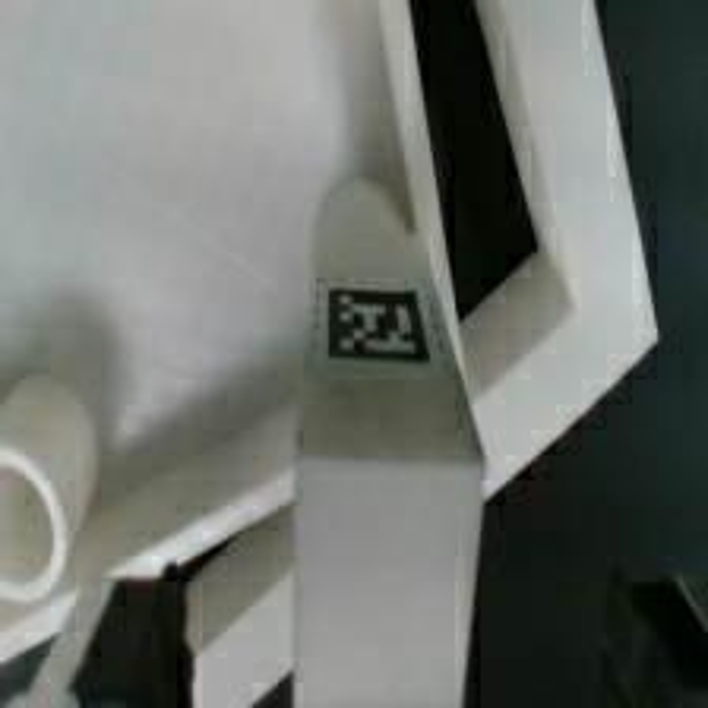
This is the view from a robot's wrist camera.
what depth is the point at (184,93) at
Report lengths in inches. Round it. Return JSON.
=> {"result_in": 6}
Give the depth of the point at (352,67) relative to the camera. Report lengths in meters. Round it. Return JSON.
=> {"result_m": 0.15}
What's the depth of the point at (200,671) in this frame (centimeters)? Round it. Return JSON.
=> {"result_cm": 17}
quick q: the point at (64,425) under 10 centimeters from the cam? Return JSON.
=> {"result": false}
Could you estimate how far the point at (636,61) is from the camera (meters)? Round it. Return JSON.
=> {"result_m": 0.16}
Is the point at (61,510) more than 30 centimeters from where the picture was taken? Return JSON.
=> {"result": false}
